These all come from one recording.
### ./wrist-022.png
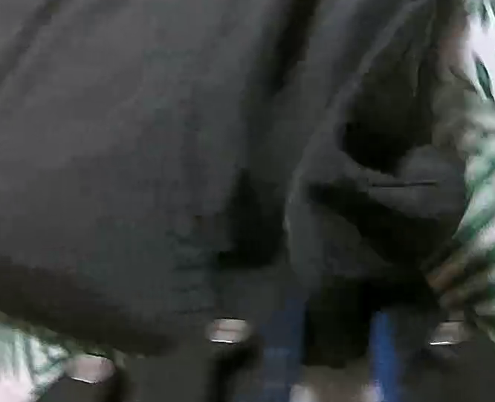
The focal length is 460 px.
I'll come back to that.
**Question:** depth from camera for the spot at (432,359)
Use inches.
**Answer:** 3

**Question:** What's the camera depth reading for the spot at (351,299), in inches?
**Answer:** 4

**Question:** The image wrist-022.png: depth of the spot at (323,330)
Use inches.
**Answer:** 4

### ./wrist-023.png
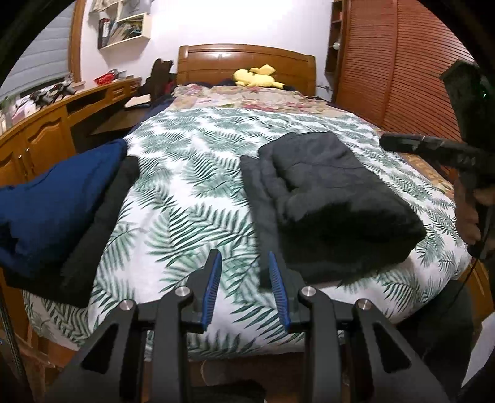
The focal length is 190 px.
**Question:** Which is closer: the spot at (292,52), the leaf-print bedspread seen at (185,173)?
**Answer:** leaf-print bedspread seen at (185,173)

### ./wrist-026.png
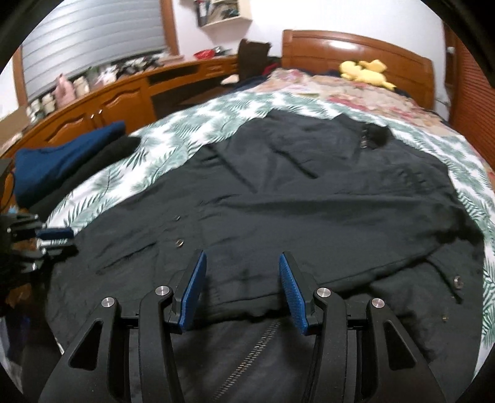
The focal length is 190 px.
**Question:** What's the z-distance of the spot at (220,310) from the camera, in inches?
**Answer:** 5

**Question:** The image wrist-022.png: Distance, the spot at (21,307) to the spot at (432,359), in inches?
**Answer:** 6

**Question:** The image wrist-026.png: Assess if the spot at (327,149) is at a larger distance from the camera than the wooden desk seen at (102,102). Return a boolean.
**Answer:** False

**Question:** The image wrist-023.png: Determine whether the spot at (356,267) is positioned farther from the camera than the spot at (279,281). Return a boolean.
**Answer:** True

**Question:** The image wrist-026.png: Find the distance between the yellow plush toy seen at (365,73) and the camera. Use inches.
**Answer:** 38

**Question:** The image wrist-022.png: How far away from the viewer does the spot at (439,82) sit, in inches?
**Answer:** 6

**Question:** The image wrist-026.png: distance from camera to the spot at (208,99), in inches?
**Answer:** 46

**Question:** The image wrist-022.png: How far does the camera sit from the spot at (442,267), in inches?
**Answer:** 5

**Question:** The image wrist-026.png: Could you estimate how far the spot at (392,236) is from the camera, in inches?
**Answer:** 6

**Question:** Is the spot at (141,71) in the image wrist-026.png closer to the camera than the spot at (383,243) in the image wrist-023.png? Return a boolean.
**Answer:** False

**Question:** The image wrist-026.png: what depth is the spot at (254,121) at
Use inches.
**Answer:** 15

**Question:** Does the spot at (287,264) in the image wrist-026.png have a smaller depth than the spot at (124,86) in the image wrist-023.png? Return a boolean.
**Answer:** True

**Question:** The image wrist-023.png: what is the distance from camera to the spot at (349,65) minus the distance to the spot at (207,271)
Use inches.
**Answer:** 44

